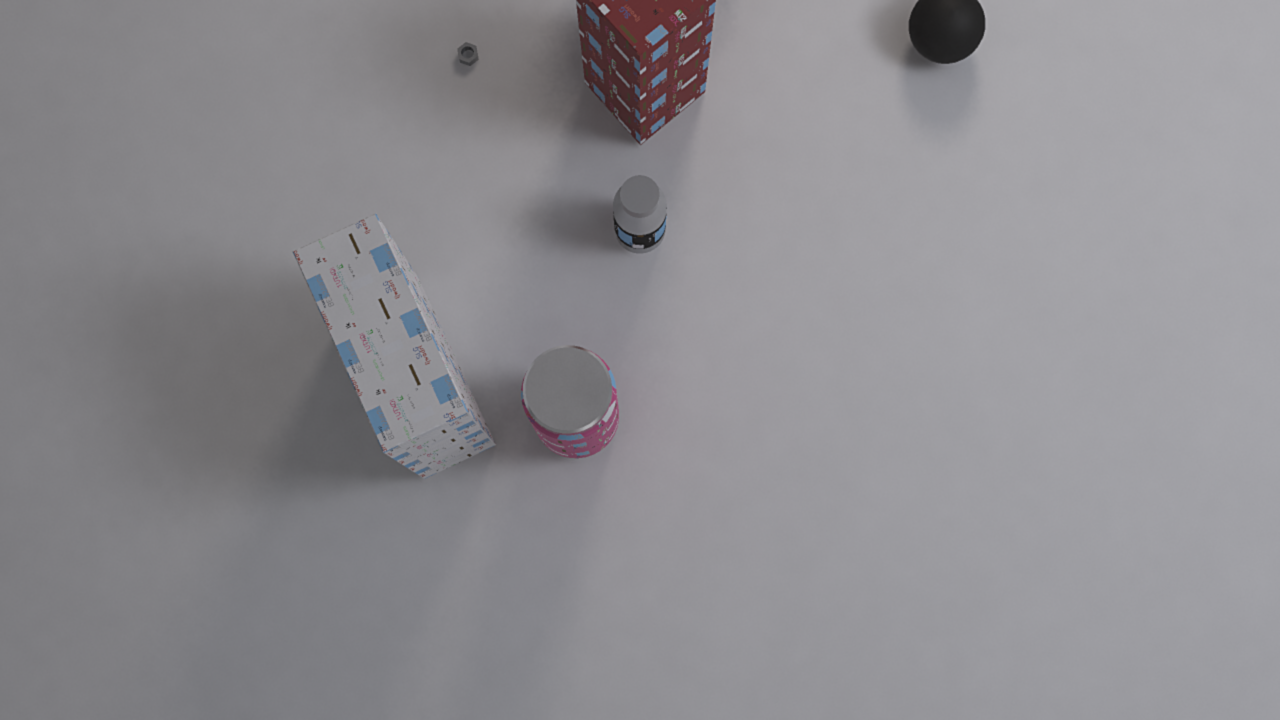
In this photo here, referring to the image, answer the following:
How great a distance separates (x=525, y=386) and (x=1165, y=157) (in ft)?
1.90

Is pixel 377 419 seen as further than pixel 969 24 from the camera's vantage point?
No

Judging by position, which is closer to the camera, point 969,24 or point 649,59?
point 649,59

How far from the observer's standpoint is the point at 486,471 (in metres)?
1.19

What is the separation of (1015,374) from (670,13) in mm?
413

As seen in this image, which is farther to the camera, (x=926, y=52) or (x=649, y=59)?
(x=926, y=52)

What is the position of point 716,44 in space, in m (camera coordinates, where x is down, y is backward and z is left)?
(-0.266, -1.255, -0.065)

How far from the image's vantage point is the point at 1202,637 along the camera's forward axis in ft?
3.84

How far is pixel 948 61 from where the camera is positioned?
1.22 metres

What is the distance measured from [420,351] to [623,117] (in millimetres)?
313

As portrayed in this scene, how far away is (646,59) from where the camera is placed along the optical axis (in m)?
1.06

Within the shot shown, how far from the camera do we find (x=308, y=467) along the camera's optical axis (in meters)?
1.20

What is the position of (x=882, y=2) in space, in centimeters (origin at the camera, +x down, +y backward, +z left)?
(-30.3, -126.1, -20.6)

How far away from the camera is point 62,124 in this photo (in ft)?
4.08

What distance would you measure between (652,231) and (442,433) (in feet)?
0.81

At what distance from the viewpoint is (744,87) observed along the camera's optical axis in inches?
49.16

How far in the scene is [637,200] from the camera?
1.13m
